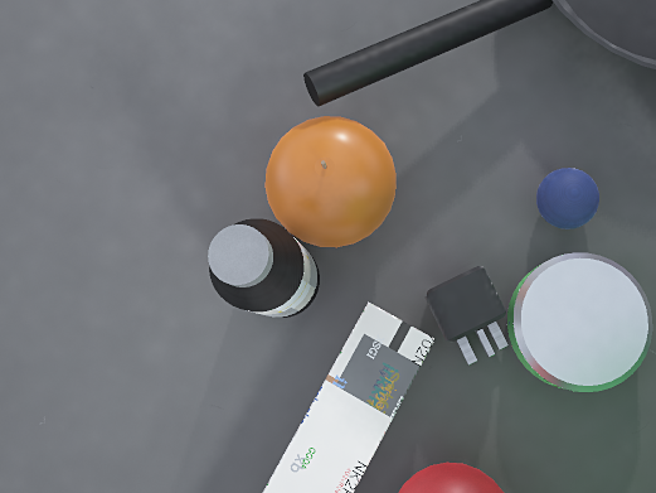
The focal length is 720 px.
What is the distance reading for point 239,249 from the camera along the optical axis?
35.7 cm

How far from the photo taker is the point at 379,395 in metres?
0.434

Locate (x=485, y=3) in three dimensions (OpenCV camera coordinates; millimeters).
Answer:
(100, -155, 447)

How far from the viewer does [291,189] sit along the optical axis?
422mm

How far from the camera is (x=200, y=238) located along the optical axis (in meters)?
0.497

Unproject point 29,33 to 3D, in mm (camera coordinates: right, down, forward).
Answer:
(-215, -154, 531)

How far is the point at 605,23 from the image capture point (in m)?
0.485

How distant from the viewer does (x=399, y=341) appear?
437mm

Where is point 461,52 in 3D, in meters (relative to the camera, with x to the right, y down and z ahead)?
(0.094, -0.137, 0.497)

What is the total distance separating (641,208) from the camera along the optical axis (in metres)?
0.469

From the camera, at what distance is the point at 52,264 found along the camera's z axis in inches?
19.87

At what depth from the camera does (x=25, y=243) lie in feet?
1.668
